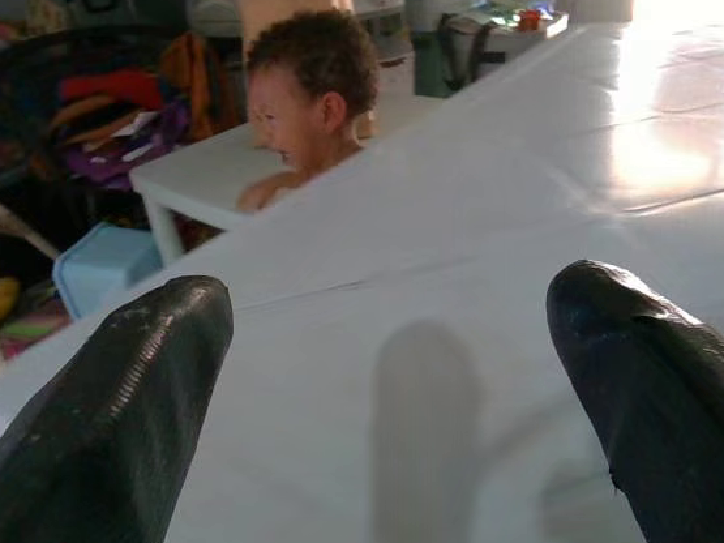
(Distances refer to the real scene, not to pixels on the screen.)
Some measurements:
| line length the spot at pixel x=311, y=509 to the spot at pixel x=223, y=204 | 34.0 inches. |
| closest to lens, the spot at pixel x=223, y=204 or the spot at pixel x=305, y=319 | The spot at pixel x=305, y=319. |
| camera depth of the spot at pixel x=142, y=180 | 41.5 inches. |
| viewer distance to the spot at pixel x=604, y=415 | 3.3 inches. |
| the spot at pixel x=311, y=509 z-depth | 5.3 inches. |
